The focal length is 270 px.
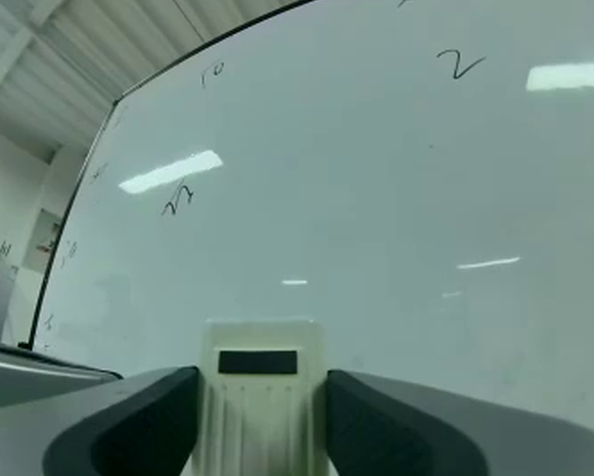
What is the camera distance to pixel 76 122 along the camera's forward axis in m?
1.86

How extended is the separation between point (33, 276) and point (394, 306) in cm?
283.1

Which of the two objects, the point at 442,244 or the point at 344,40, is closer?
the point at 442,244

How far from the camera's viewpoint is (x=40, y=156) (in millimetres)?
2035

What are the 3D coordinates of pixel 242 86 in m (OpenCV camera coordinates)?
(-0.069, -0.200, 0.325)

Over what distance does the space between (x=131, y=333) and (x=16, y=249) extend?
8.760ft

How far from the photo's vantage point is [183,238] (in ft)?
0.85

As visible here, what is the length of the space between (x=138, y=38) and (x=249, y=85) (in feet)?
5.60

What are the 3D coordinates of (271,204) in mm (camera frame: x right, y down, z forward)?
(-22, -29, 234)

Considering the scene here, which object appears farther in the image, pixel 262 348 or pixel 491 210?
pixel 491 210

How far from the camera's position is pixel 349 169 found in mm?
219

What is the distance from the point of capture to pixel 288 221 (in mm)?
221

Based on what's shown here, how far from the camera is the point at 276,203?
0.23 metres

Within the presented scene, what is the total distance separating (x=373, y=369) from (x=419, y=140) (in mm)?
175

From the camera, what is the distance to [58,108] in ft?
5.47

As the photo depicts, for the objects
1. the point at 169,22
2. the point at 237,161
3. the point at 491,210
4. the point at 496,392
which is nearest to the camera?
the point at 496,392

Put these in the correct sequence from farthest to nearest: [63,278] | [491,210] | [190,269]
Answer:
[63,278], [190,269], [491,210]

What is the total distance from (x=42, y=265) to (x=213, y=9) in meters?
2.45

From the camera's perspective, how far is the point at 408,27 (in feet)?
0.86

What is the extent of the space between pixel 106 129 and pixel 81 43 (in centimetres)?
162.4

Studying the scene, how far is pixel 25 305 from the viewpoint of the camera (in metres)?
1.61

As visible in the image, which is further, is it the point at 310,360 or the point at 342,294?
the point at 342,294

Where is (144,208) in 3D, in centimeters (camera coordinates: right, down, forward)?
(-19.0, -3.7, 30.4)
